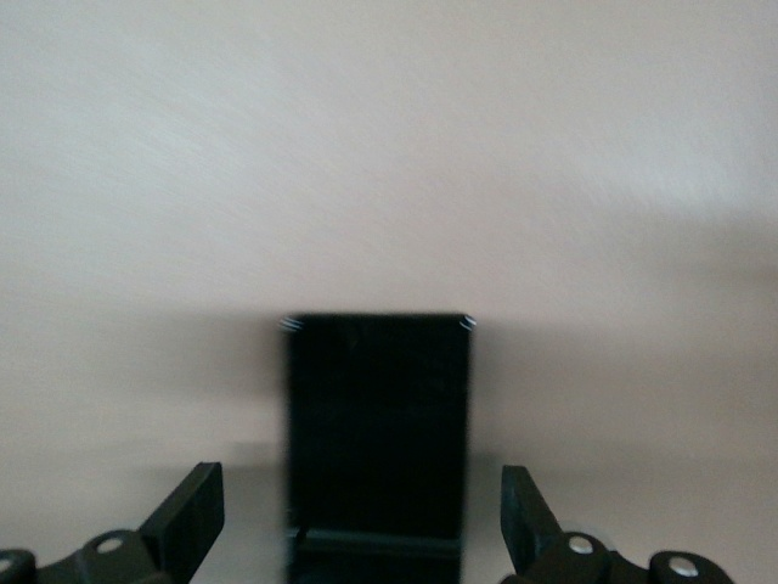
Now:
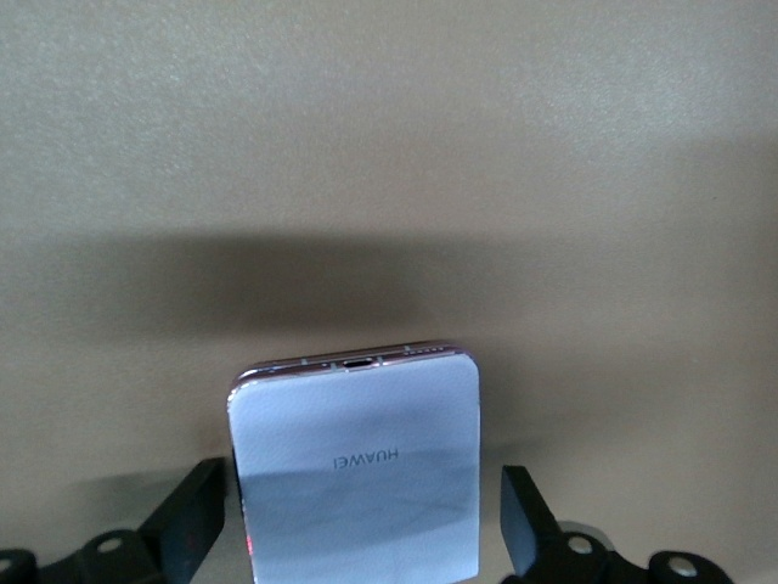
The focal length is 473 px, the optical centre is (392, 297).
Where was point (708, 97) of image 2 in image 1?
[711, 248]
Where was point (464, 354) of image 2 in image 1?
moved
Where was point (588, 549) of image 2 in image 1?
on the gripper
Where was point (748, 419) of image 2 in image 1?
[741, 522]
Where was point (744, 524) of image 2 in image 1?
out of view
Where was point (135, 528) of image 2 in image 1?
on the gripper
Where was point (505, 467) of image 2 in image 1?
on the gripper
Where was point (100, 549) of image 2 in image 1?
on the gripper
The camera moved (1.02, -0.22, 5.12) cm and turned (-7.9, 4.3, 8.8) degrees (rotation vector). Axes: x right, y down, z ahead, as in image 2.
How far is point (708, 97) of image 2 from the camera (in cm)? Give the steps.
Same point in image 1: (711, 248)
Lens distortion: small
Corrected for the turn = (711, 248) rotated by (7.9, -4.3, -8.8) degrees = (655, 139)
Disparity in x = 655 - 708 = -53 px
Pixels from centre = 655 - 392 = 263 px
Depth = (focal length * move right - pixels from centre * move ahead) / disparity = (473 * 1.02 - 263 * 5.12) / (-53) = (482.46 - 1346.56) / (-53) = -864.1 / (-53) = 16.3 cm
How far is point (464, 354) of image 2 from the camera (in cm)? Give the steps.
Same point in image 1: it moved, so can't triangulate
Depth: about 14.1 cm
